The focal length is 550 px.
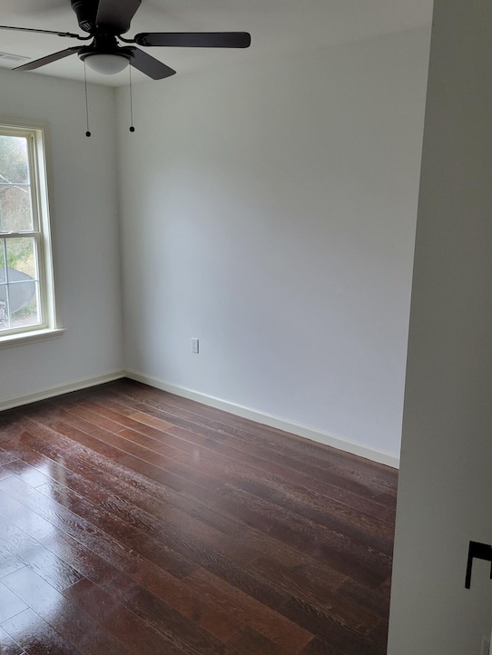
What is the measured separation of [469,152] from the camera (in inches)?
51.3

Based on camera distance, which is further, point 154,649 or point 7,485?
point 7,485

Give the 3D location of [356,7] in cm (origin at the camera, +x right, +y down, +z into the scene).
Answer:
(54, -156, 272)

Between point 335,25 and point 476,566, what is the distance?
2733 millimetres

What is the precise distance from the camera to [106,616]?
2190mm

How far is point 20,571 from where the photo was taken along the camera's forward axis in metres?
2.45

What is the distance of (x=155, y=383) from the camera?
196 inches

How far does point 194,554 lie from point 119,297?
301 centimetres

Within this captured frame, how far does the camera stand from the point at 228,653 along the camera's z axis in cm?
202

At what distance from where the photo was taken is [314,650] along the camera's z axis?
205 centimetres

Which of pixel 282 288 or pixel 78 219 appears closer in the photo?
pixel 282 288

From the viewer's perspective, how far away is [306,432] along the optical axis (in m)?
3.94

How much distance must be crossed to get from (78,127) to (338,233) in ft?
8.02

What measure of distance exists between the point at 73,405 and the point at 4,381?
0.58 metres

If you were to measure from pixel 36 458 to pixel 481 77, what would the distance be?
3.30m

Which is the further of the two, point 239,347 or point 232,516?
point 239,347

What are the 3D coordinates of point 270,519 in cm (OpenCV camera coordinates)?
(13, 102, 292)

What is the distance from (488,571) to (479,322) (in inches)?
25.5

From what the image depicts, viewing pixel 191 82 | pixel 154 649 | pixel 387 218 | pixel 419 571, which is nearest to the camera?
pixel 419 571

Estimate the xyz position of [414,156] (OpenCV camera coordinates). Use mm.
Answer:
(957, -974, 3174)

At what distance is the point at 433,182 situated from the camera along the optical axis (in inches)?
53.4

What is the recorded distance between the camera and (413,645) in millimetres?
1575

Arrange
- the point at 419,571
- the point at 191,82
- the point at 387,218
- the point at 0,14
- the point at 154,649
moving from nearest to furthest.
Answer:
the point at 419,571 < the point at 154,649 < the point at 0,14 < the point at 387,218 < the point at 191,82
